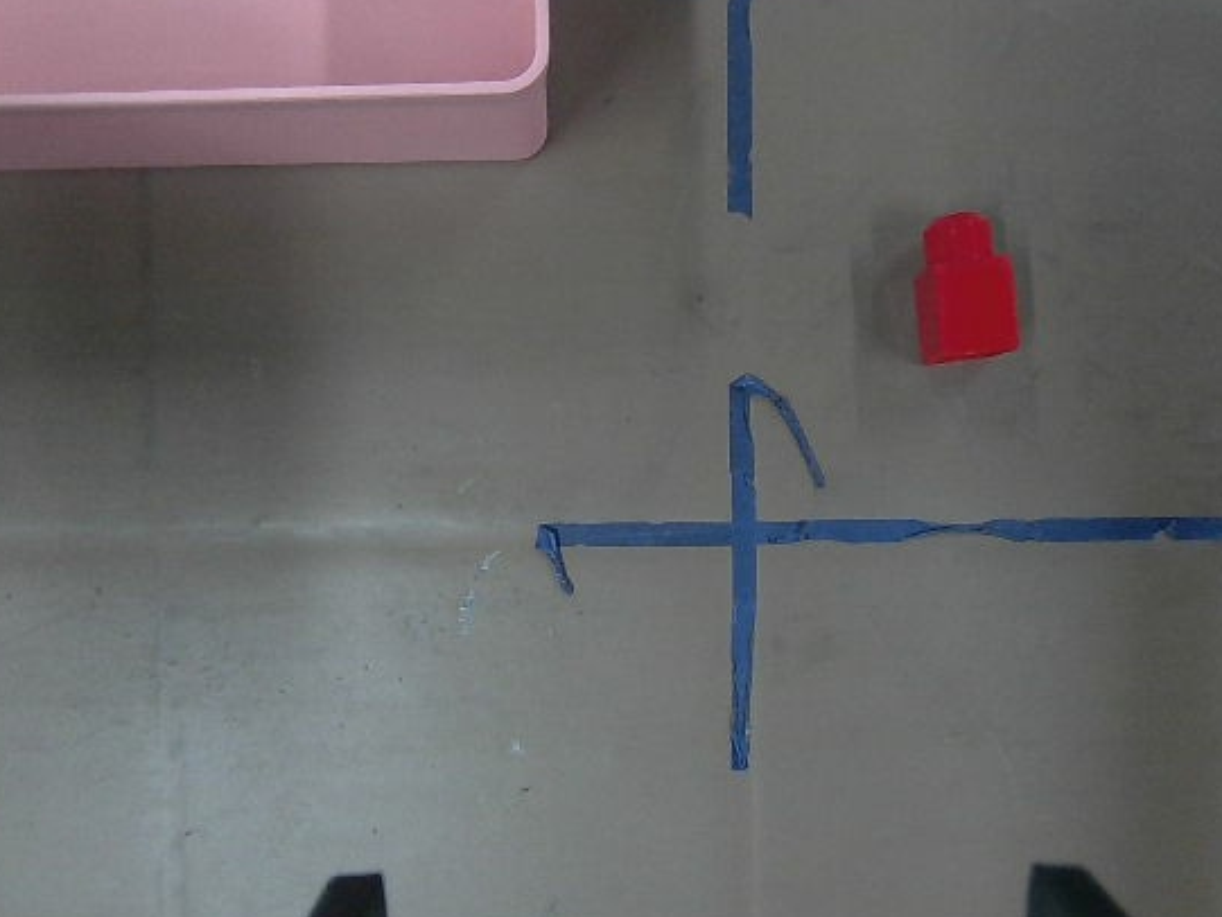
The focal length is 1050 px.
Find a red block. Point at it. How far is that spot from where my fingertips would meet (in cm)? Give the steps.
Where the fingertips would meet: pixel (700, 893), depth: about 16.0 cm
Red block: pixel (967, 301), depth: about 41.2 cm
Ahead = object depth - fingertip depth = 41.2 - 16.0 = 25.2 cm
Right of the fingertips: about 12.3 cm
Down from the fingertips: about -14.1 cm
Straight-line distance = sqrt(ahead^2 + right^2 + down^2) = sqrt(25.2^2 + 12.3^2 + (-14.1)^2) = 31.4 cm
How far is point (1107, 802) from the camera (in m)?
0.452
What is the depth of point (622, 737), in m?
0.454
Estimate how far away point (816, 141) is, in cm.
44.3
